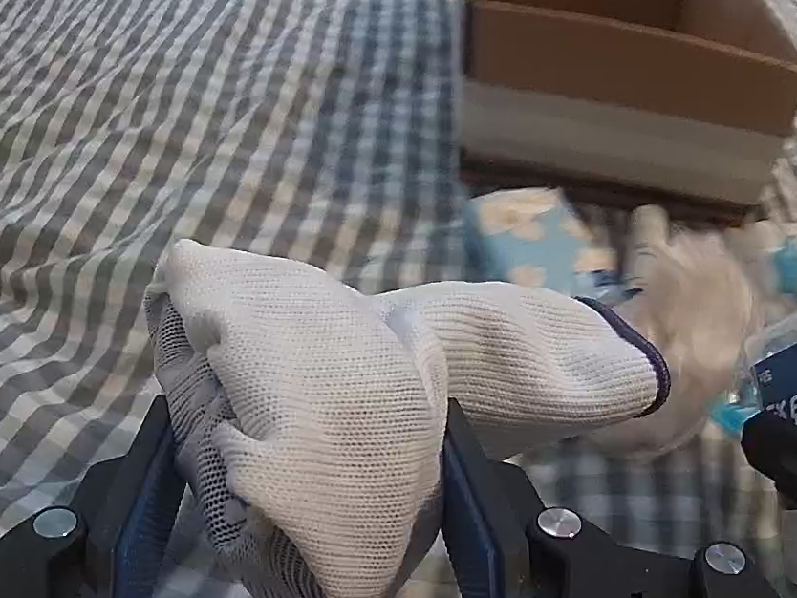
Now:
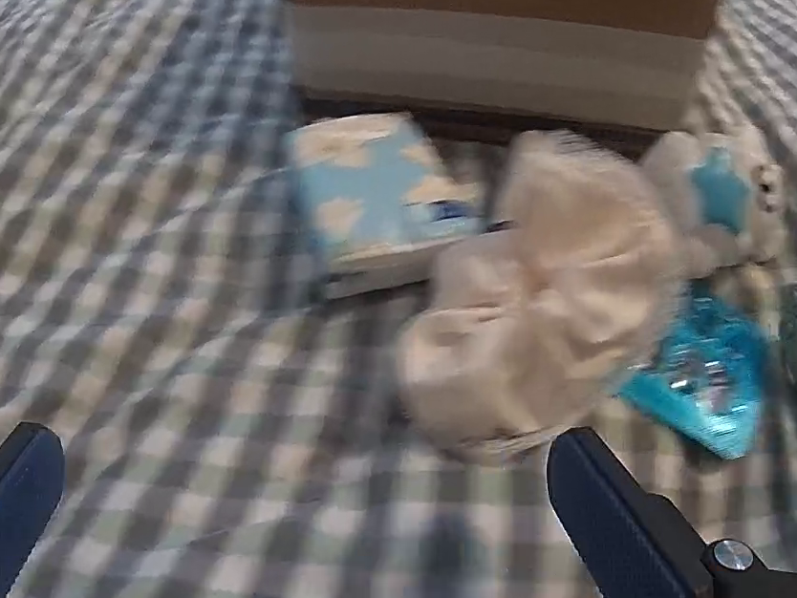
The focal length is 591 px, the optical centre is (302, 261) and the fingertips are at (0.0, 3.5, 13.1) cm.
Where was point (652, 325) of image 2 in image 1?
[739, 368]
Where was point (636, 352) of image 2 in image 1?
[729, 389]
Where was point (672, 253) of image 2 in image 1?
[754, 315]
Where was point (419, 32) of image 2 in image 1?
[571, 120]
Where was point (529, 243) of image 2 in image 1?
[662, 313]
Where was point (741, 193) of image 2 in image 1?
out of view
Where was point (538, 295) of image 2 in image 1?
[667, 347]
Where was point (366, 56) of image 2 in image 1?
[525, 135]
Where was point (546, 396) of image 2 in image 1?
[671, 420]
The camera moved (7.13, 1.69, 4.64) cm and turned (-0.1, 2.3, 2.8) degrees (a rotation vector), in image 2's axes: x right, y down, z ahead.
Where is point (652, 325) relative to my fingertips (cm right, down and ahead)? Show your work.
Same point in image 1: (739, 368)
Lens distortion: too large to triangulate
Estimated depth ≈ 13.8 cm
Right of the camera ≈ 9.4 cm
Down from the camera ≈ 1.7 cm
From the fingertips = (right, down, depth) - fingertips = (9.4, 1.7, 13.8) - (0.0, 3.5, 13.1) = (9.4, -1.8, 0.7) cm
Would closing now pinch that exact spot? no
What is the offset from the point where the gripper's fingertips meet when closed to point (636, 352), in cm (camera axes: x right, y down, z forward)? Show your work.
Same point in image 1: (729, 389)
Lens distortion: too large to triangulate
Estimated depth ≈ 13.8 cm
Right of the camera ≈ 8.9 cm
Down from the camera ≈ 2.4 cm
From the fingertips = (right, down, depth) - fingertips = (8.9, 2.4, 13.8) - (0.0, 3.5, 13.1) = (8.9, -1.1, 0.7) cm
Would closing now pinch that exact spot? no
